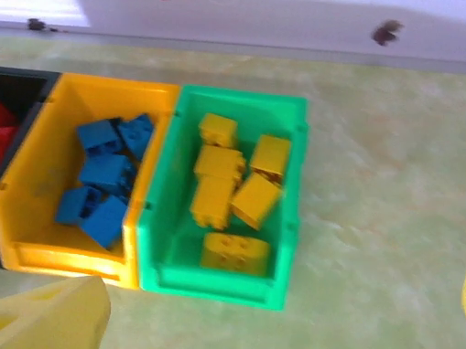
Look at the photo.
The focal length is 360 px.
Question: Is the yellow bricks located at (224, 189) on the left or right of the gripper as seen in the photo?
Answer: For alignment with the yellow bricks located at (224, 189), the direction of travel is left.

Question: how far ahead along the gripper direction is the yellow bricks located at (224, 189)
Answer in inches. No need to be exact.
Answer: The forward distance from the fingertips along the tool axis to the yellow bricks located at (224, 189) is 9 in.

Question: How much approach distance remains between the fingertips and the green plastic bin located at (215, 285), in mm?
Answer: The approach depth from the fingertips to the green plastic bin located at (215, 285) is about 146 mm.

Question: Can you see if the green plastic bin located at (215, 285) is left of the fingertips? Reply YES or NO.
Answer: YES

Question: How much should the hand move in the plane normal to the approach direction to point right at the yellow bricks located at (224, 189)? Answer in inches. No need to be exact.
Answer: The in-plane displacement from the gripper axis to the yellow bricks located at (224, 189) amounts to 2 in left and 4 in down.

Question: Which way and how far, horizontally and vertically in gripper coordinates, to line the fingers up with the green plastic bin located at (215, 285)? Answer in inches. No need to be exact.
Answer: The in-plane displacement from the gripper axis to the green plastic bin located at (215, 285) amounts to 2 in left and 6 in down.

